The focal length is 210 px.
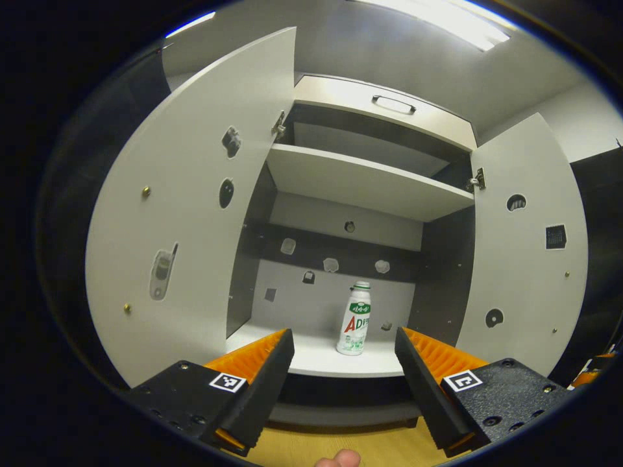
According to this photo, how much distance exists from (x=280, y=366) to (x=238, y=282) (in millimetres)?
346

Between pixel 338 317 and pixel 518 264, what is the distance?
489 mm

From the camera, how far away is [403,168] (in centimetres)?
59.2

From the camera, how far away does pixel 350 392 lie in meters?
0.425

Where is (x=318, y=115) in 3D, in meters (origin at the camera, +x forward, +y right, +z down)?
(0.437, 0.004, -0.332)

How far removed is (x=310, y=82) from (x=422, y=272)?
2.301 feet

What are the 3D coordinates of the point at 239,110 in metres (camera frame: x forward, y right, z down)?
(0.214, -0.102, -0.179)

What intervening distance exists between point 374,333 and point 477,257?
0.404 metres

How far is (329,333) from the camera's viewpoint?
54.7 cm

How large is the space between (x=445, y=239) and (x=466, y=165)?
240 mm

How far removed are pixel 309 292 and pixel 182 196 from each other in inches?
18.62

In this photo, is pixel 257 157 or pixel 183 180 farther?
pixel 257 157

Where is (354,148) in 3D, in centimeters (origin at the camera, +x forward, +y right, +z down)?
(55.4, 11.7, -28.4)

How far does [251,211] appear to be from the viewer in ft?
1.404

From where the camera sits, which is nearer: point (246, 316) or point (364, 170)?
point (364, 170)

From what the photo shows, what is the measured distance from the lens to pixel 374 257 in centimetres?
58.7

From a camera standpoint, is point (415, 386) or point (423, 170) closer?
point (415, 386)

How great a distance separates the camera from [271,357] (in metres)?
0.102

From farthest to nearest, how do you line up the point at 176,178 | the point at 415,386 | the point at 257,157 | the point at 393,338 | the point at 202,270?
the point at 393,338
the point at 257,157
the point at 202,270
the point at 176,178
the point at 415,386

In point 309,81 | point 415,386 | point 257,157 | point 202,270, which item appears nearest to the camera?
point 415,386

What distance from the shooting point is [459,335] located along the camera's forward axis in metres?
0.305

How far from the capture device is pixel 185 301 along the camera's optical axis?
0.198 metres

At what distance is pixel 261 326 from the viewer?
0.518m
